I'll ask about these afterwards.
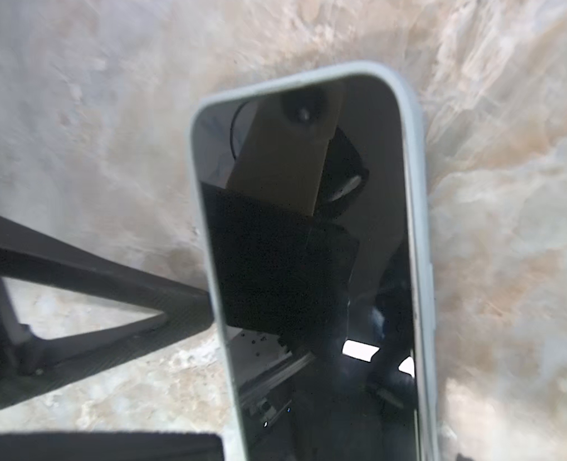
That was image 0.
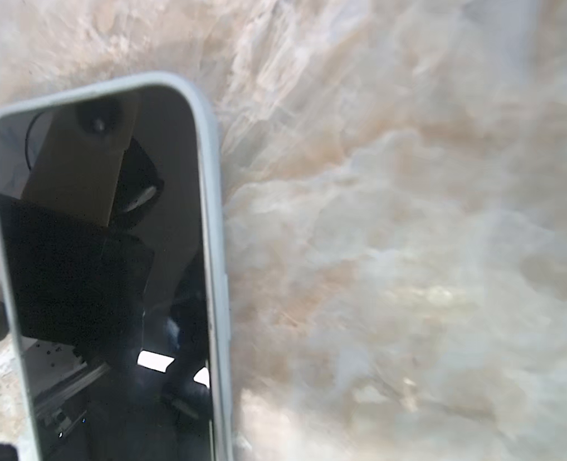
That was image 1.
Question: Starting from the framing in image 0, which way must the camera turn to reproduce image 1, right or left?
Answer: Right

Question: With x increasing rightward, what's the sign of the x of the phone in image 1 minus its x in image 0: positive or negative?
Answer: Negative

